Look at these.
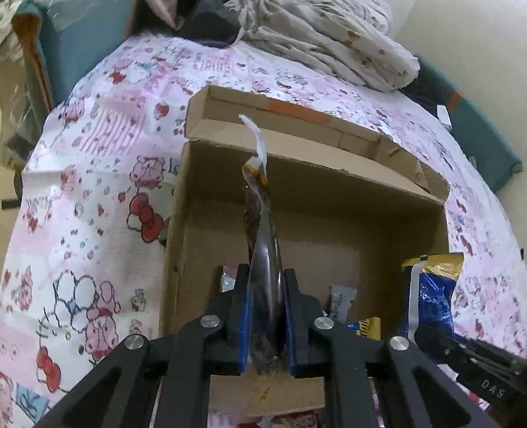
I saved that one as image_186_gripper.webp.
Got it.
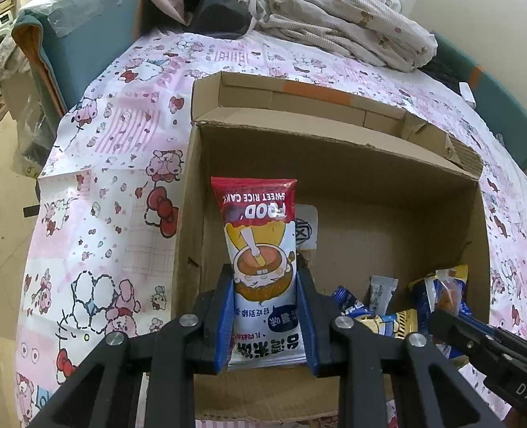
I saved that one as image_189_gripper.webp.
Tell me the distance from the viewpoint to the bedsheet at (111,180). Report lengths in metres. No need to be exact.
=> About 0.26 m.
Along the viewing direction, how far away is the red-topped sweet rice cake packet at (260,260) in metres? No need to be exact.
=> About 0.11 m.
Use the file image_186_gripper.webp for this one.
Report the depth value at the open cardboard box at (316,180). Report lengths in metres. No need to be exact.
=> About 0.20 m.
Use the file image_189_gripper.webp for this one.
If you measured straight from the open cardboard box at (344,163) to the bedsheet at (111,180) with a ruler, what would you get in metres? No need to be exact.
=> About 0.26 m.
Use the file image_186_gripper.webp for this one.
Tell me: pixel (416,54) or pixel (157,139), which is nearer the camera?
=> Pixel (157,139).
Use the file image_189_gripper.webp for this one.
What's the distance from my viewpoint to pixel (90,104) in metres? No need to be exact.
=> About 0.31 m.
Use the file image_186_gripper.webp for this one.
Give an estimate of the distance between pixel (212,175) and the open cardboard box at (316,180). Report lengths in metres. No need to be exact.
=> About 0.09 m.
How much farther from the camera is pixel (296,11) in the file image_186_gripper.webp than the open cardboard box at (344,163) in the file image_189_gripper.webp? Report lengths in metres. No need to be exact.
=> 0.52 m.
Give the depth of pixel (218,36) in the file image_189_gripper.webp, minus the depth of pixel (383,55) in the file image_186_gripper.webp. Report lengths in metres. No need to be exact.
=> -0.10 m.
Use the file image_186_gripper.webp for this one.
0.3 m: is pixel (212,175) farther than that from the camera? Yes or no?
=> No.
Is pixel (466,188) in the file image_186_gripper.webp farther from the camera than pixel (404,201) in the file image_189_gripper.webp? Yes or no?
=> Yes.
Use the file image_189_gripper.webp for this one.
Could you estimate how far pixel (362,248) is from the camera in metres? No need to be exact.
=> About 0.25 m.
